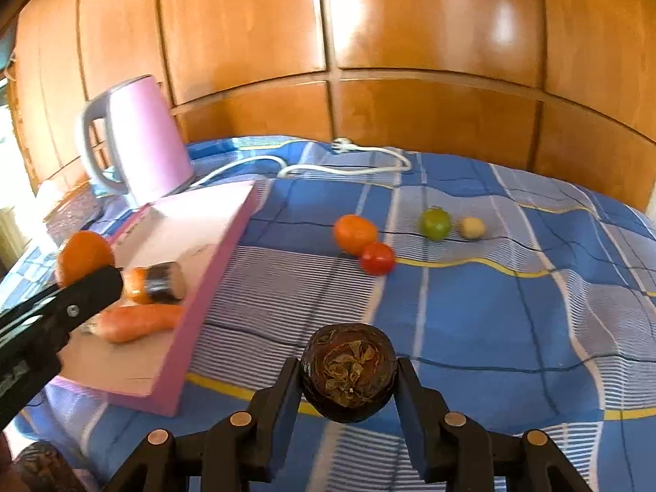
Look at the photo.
Given the red tomato at <377, 259> and the dark round fruit at <349, 361>, the object that is smaller in reality is the red tomato.
Which way the carrot moves to reach the red tomato at <377, 259>, left or right in the image: right.
direction to move the dark round fruit at <349, 361> to reach the carrot, left or right: left
Camera depth of the carrot relative to the dark round fruit at <349, 361>: farther.
